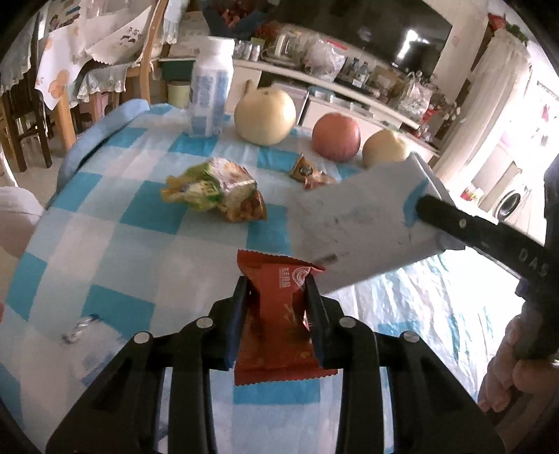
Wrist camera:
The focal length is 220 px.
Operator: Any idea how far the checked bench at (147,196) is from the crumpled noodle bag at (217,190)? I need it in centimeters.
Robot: around 8.3cm
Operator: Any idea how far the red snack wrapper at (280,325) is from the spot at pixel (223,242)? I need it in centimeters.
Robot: around 8.7cm
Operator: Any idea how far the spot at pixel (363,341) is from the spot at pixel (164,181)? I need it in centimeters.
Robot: around 20.7cm
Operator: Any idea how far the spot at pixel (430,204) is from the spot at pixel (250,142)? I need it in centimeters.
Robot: around 23.1cm
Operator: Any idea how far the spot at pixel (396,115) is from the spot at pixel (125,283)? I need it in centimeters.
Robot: around 156.6cm
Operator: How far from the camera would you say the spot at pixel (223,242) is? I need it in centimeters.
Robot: around 16.3cm
